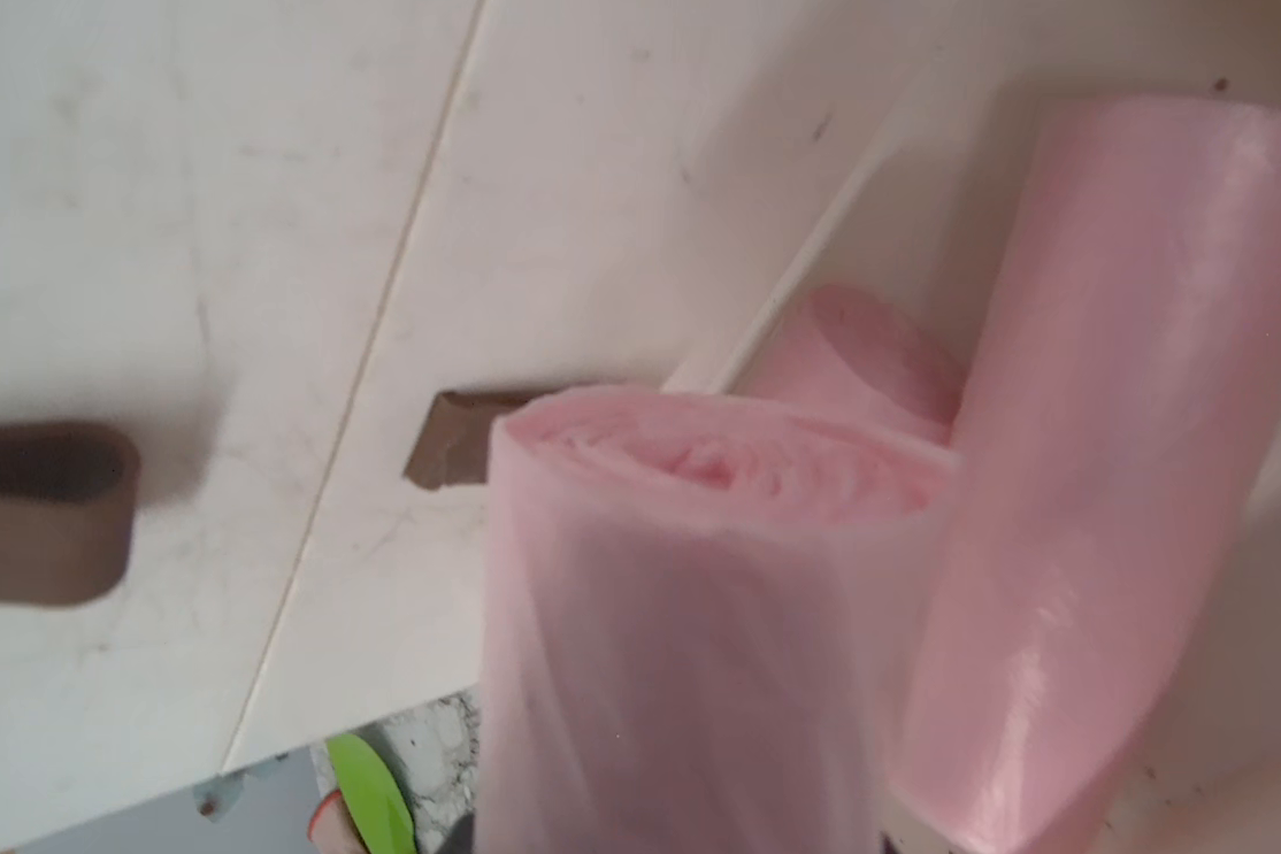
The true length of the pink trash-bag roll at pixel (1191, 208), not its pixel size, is 13 cm.
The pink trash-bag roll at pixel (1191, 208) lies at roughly 12 cm from the camera.
